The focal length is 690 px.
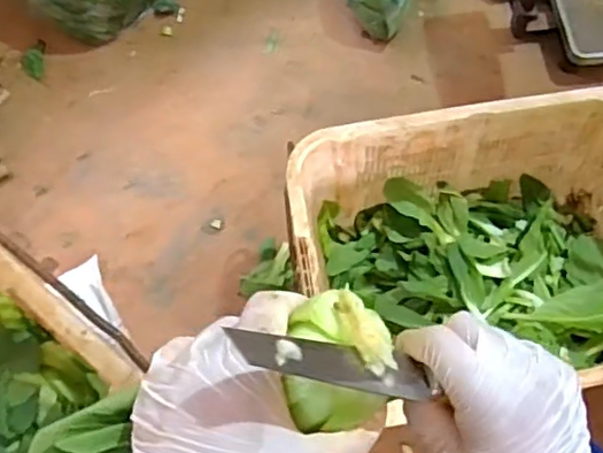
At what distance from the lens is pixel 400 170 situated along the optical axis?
129.9 cm

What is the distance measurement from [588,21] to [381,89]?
19.46 inches

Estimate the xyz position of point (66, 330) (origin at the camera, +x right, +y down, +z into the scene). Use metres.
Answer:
(-0.177, 0.078, 0.554)

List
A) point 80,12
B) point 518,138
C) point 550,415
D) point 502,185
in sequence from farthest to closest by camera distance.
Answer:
point 80,12 > point 502,185 > point 518,138 > point 550,415

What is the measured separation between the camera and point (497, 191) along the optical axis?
1366mm

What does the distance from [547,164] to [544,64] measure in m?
0.36

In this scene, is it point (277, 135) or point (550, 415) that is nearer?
point (550, 415)

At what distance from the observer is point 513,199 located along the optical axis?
137.4 centimetres

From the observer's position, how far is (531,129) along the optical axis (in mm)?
1203

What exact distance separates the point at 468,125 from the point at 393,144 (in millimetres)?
135

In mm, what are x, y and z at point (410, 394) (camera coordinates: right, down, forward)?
(52, 79, 326)

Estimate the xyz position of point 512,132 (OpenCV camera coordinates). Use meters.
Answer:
(0.383, -0.169, 1.206)

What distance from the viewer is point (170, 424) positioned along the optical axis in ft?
1.02

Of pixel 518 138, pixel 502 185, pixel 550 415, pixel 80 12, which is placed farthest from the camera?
pixel 80 12

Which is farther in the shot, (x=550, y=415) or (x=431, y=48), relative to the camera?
(x=431, y=48)

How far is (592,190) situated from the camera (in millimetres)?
1399

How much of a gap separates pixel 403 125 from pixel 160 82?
2.387 feet

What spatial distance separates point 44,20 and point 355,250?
0.92 m

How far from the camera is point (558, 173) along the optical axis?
1.34m

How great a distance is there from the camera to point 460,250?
4.031 ft

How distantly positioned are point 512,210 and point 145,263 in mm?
773

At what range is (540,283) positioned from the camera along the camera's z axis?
1.24m

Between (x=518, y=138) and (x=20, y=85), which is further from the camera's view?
(x=20, y=85)
